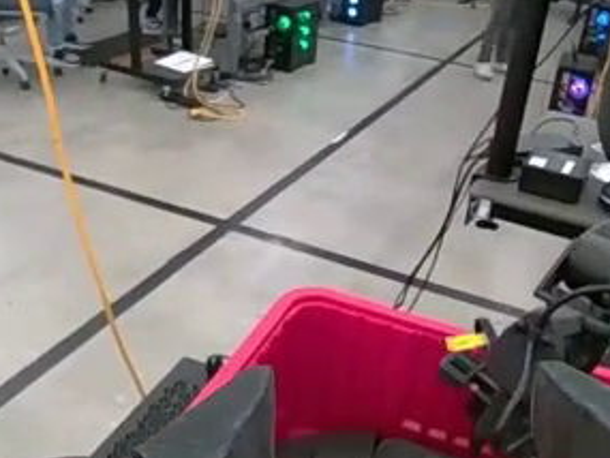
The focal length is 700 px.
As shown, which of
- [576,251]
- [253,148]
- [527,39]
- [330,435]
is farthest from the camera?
[253,148]

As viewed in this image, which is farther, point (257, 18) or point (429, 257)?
point (257, 18)

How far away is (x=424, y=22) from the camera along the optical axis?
6.57 metres

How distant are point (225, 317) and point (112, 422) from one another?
0.62 meters

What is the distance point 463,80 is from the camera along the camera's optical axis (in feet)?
17.22

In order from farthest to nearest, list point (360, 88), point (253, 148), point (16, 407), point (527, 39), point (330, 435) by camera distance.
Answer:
point (360, 88)
point (253, 148)
point (16, 407)
point (527, 39)
point (330, 435)

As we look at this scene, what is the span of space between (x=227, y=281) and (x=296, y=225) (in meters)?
0.55

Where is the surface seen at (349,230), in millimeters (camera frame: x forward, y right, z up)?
(3150, 208, -7)

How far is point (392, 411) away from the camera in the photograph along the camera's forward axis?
804 mm

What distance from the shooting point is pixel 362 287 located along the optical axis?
2746mm

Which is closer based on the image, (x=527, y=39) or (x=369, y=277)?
(x=527, y=39)

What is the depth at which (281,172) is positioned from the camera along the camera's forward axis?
11.898 ft

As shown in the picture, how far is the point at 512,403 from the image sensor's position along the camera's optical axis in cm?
57.9

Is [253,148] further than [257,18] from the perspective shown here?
No

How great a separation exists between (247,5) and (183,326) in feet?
10.23

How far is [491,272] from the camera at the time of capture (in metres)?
2.91

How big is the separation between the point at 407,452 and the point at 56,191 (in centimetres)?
282.3

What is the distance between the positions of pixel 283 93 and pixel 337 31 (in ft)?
5.79

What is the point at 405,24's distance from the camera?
6.51 m

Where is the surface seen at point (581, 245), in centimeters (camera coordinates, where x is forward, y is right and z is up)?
(60.0, 24.5, -1.4)

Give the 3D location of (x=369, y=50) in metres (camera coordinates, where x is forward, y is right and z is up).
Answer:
(5.776, 0.537, 1.468)

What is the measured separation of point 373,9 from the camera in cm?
623.9

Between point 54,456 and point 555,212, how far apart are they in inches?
57.99
